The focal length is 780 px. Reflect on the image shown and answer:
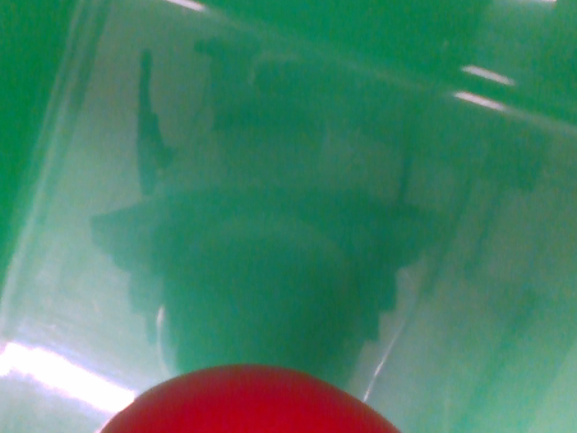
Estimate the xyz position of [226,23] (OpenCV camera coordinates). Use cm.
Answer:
(-1.5, -4.8, 19.4)

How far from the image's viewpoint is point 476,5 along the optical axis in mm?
194

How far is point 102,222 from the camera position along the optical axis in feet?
0.667

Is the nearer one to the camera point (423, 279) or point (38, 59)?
point (38, 59)

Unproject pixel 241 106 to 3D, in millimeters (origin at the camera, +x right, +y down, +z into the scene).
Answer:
(-12, -28, 198)

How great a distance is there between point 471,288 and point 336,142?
0.053 m

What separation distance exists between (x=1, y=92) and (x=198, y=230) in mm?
59

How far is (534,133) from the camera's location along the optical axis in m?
0.201

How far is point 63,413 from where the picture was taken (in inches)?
8.39

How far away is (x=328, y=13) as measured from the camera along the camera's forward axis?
0.192m

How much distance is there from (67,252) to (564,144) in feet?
0.431

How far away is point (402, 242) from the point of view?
20.6 cm

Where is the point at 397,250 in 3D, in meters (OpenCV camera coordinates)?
(0.029, 0.009, 0.206)

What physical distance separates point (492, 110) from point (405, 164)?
0.082 ft

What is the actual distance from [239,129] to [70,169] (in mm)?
45

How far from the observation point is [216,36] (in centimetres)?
19.5

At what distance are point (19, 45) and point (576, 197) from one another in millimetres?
142

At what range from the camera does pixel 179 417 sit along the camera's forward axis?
0.132m

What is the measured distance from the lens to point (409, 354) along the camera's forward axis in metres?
0.212

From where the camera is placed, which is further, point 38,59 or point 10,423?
point 10,423
